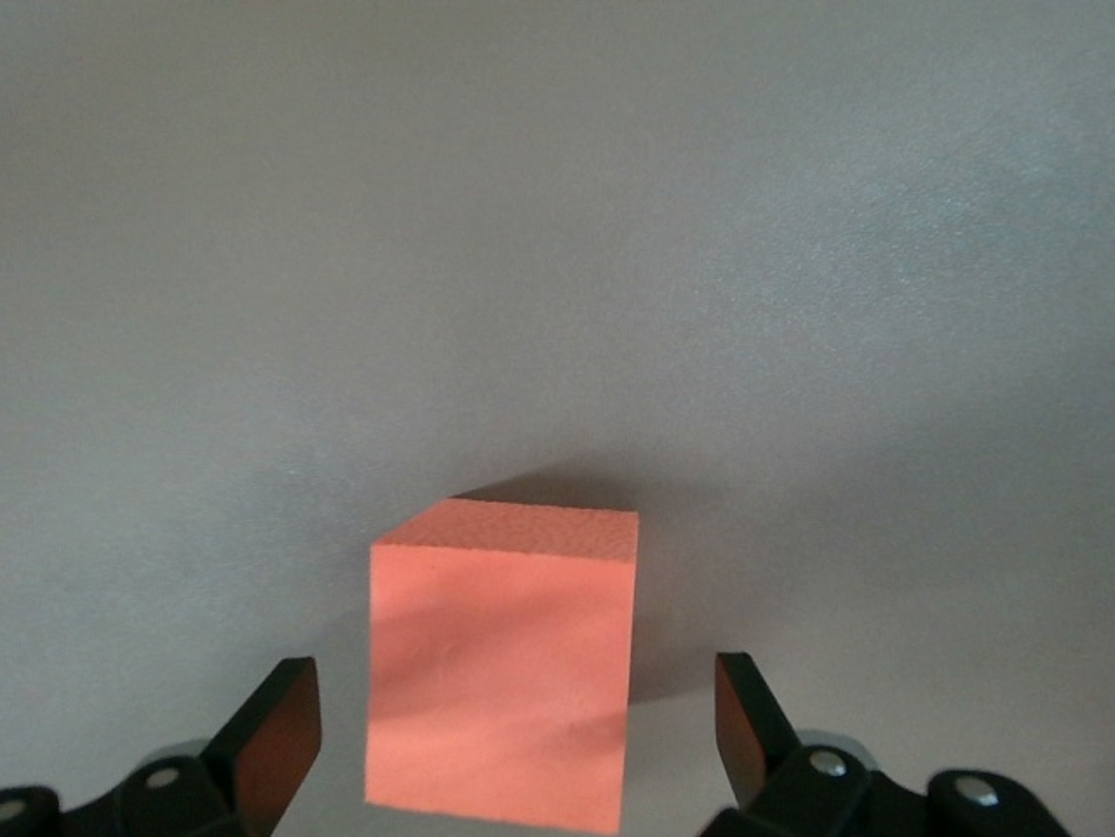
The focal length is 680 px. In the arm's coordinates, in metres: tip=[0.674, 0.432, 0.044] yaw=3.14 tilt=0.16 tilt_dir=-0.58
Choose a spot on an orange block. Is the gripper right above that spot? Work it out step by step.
Orange block: at (500, 600)
Where the gripper would land: (517, 666)
Error right in the picture: about 0.001 m
Error up in the picture: about 0.022 m
Picture right, in the arm's axes = (cos(yaw), sin(yaw)) = (cos(3.14), sin(3.14)) = (-1.000, 0.002)
Picture up, in the arm's axes = (-sin(yaw), cos(yaw)) = (-0.002, -1.000)
Move = error right * picture right + error up * picture up = 0.001 * (-1.000, 0.002) + 0.022 * (-0.002, -1.000) = (-0.001, -0.022) m
Target = tip + move = (0.674, 0.432) + (-0.001, -0.022) = (0.673, 0.410) m
Length of the move = sqrt((-0.001)^2 + (-0.022)^2) = 0.022 m
Lined up (within 0.02 m)? 0.022 >= 0.02, so no
